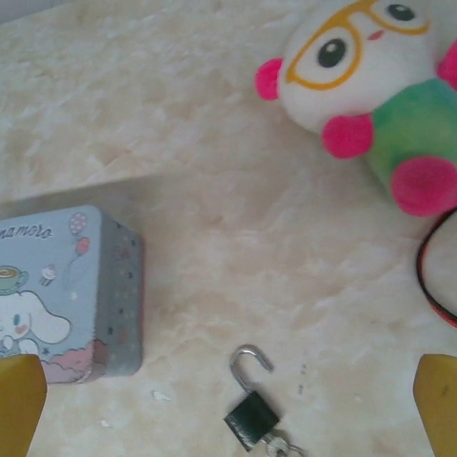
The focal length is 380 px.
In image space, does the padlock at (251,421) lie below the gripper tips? Yes
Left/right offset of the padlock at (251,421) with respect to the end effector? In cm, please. 1.7 cm to the right
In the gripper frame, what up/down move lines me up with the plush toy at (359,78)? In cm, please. 5.6 cm up
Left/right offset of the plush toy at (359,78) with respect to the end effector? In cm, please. 9.3 cm to the right
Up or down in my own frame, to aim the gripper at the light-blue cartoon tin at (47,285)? Down
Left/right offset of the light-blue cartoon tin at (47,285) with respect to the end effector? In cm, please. 13.3 cm to the left
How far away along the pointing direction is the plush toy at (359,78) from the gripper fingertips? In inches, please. 8.5 in
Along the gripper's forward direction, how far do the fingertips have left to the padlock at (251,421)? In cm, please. 11.4 cm
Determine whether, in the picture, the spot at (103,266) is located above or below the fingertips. Above
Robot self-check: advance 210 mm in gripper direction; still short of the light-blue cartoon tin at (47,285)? No
